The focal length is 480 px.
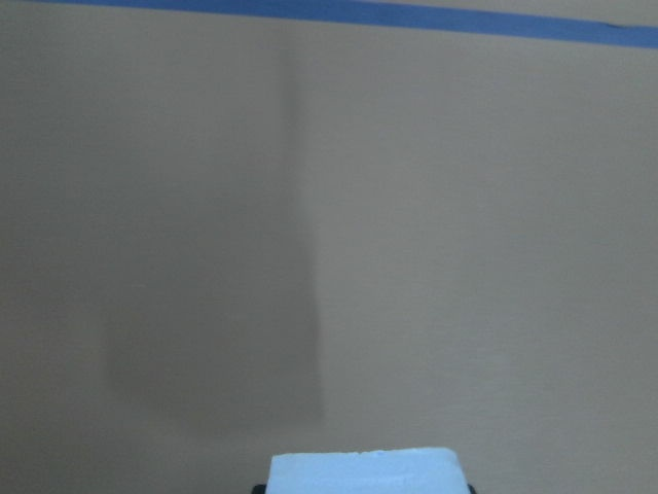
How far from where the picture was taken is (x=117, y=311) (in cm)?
21.3

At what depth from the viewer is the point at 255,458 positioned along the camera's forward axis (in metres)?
0.23

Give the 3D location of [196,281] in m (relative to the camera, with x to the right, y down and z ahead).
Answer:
(-0.060, 0.015, 0.215)

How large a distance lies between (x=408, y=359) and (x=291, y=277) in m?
0.07

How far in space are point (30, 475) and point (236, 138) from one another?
0.592ft

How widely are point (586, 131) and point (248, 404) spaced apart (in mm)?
205

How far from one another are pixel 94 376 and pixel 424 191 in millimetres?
172

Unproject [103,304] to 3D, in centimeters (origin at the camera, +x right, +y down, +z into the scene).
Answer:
(-10.0, 2.4, 21.2)

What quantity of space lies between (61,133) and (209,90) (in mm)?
66

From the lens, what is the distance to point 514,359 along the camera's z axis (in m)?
0.23

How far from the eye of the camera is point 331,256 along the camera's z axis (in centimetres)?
22.0

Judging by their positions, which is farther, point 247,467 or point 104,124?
point 247,467

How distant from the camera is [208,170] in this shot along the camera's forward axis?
211 mm

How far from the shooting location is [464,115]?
0.22m

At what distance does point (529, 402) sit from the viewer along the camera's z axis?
0.24 metres

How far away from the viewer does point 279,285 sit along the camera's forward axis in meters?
0.22

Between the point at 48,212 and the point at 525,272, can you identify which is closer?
the point at 48,212

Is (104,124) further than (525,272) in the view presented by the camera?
No

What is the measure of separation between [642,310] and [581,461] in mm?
82

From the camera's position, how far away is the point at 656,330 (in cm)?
23.8

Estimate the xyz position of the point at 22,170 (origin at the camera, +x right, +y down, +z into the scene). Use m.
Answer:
(-0.131, -0.034, 0.203)
